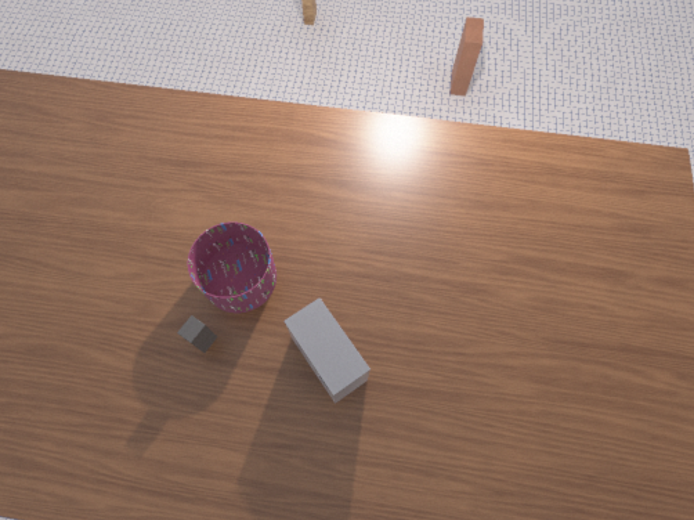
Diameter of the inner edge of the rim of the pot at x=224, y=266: 12.3 cm
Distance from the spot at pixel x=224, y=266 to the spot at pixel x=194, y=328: 14.3 cm
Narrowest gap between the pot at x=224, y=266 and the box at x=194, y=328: 3.7 cm
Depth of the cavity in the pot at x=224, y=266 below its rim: 7.4 cm
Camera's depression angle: 67 deg
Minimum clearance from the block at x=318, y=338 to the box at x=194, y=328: 11.9 cm
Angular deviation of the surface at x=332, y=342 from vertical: 90 deg
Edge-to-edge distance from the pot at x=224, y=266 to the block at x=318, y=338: 7.4 cm
